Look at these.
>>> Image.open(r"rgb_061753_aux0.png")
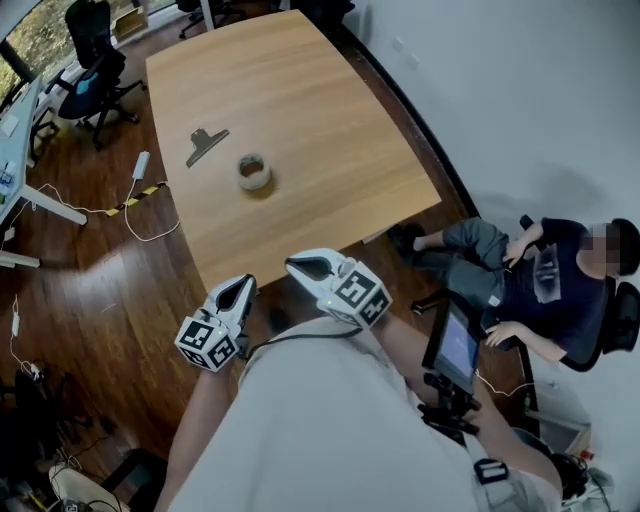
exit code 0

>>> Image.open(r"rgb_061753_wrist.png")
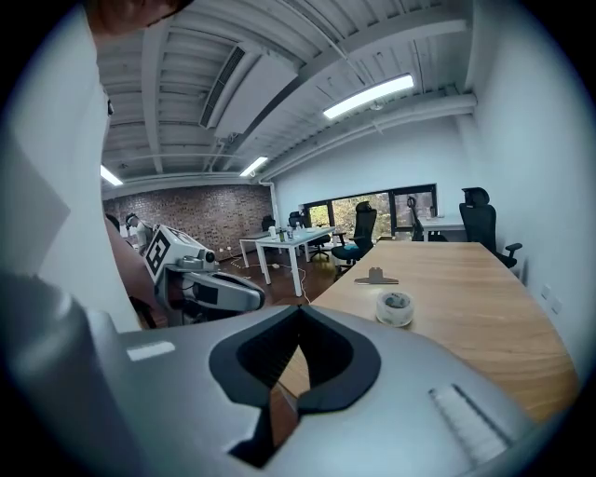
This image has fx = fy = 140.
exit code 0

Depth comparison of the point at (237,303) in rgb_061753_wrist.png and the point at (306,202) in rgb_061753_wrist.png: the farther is the point at (306,202) in rgb_061753_wrist.png.
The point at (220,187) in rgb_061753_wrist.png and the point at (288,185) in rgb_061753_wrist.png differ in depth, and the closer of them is the point at (220,187) in rgb_061753_wrist.png.
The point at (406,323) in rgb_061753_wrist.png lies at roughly 0.29m from the camera.
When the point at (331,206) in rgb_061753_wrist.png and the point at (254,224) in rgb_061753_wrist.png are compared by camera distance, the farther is the point at (254,224) in rgb_061753_wrist.png.
